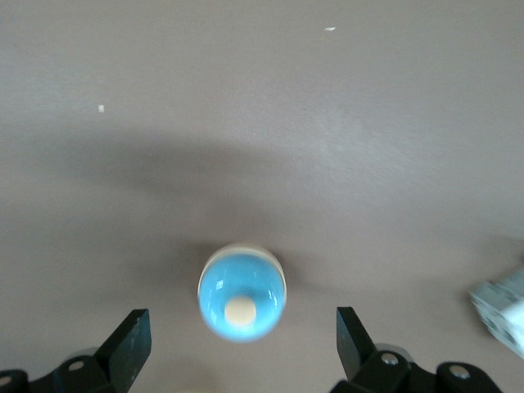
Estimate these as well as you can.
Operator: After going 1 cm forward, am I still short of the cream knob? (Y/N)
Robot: Y
